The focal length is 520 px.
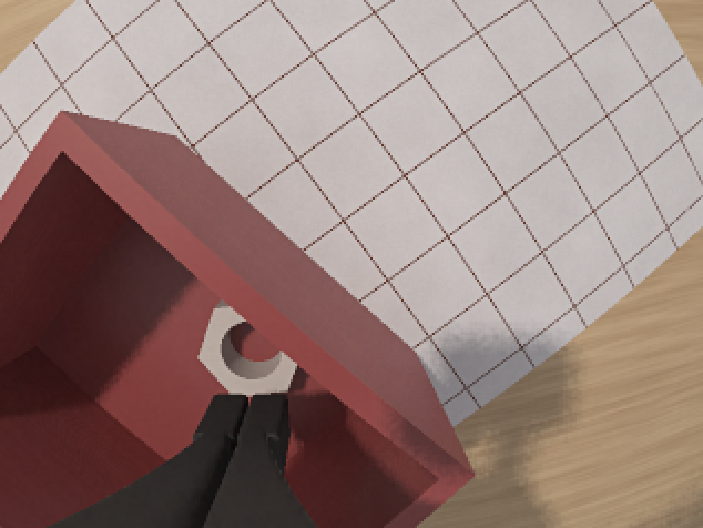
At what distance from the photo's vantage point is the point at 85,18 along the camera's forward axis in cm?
16.4

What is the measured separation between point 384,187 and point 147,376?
114 mm

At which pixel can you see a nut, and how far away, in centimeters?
[236,364], 17.6 centimeters

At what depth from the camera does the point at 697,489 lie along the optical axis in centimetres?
21.4

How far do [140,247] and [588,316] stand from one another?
17.4 centimetres

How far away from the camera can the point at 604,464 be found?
0.207 metres

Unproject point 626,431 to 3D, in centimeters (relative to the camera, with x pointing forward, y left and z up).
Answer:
(20.4, -12.4, -7.5)

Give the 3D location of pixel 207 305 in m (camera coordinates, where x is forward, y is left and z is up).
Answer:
(0.182, 0.052, -0.015)

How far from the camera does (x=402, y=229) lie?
0.603 ft

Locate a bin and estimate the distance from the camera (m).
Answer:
[143, 347], 0.184 m

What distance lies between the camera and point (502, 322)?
0.192 metres

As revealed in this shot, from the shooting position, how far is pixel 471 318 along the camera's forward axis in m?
0.191

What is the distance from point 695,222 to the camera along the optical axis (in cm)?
18.9

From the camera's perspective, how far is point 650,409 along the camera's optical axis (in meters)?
0.203
